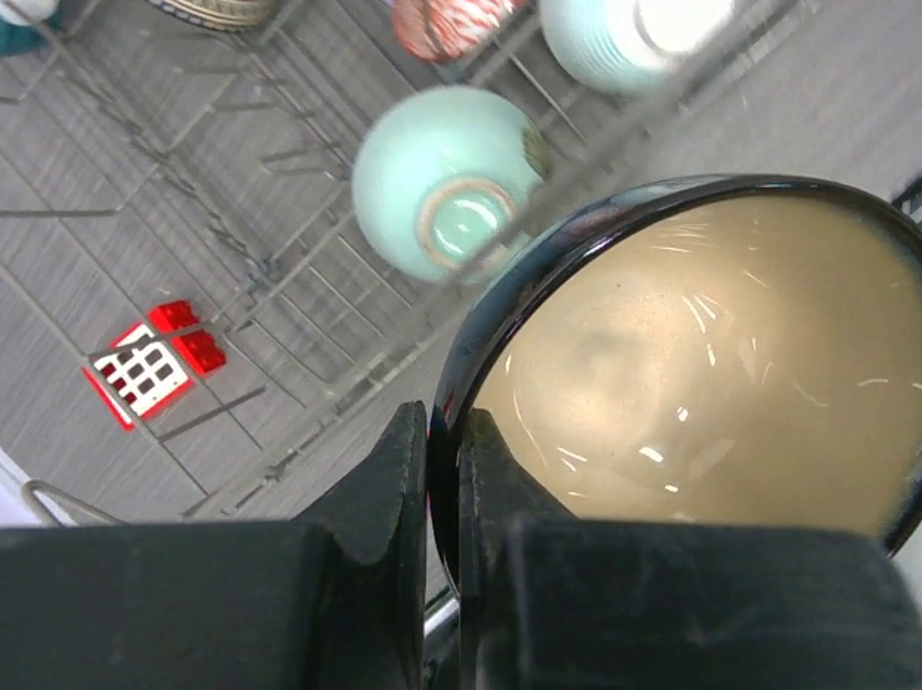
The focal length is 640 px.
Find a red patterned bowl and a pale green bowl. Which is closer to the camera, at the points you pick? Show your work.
Red patterned bowl: at (453, 12), depth ≈ 37.2 cm
Pale green bowl: at (446, 182), depth ≈ 33.3 cm
Compare the depths: 33.3 < 37.2
Closer to the camera: pale green bowl
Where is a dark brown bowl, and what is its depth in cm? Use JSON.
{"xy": [711, 410], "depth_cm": 17.4}
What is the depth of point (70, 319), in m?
0.545
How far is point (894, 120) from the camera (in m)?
0.387
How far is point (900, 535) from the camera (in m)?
0.155
